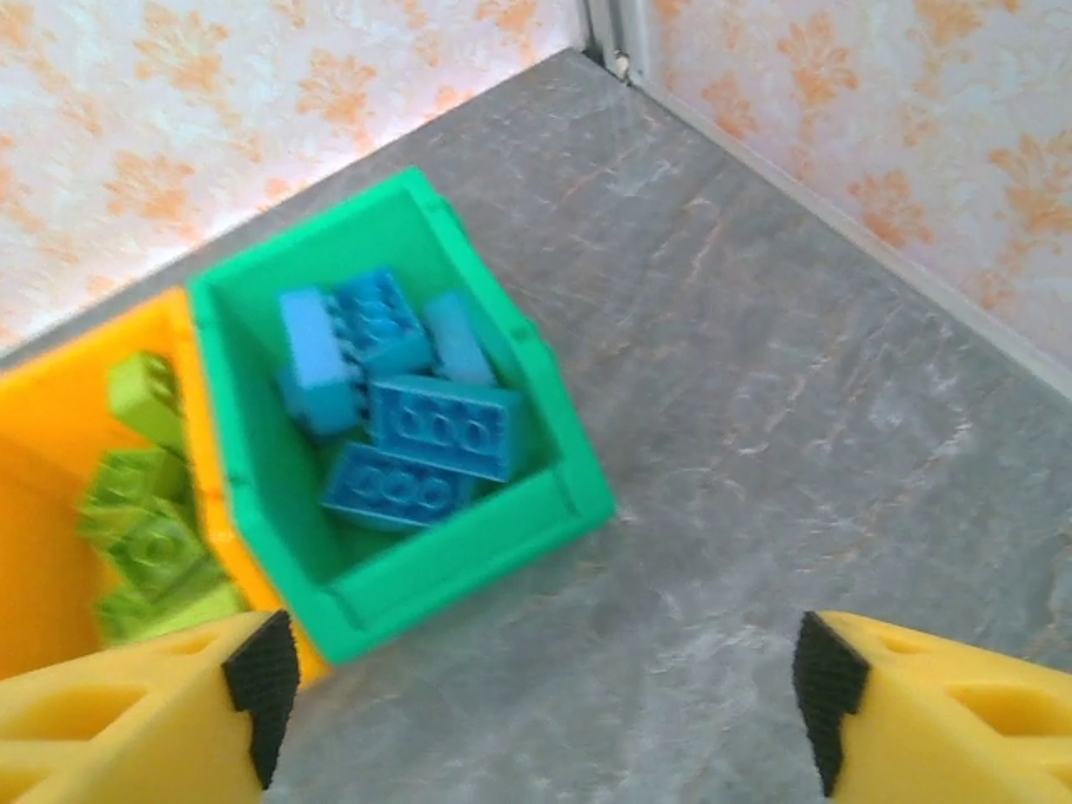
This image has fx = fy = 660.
1. Compare the true physical dimensions of the blue brick at 438,422 and the green container at 355,585. Which is smaller?
a: the green container
b: the blue brick
b
2. right or left: to end up in the horizontal centre of the frame, which way does the green container at 355,585 move?
a: left
b: right
b
3. For the green container at 355,585 to reach the blue lego at 463,364, which vertical direction in the image does it need to move?
a: up
b: down
a
4. Choose down or up: on screen, which way is the blue brick at 438,422 from the green container at 355,585?
a: up
b: down
a
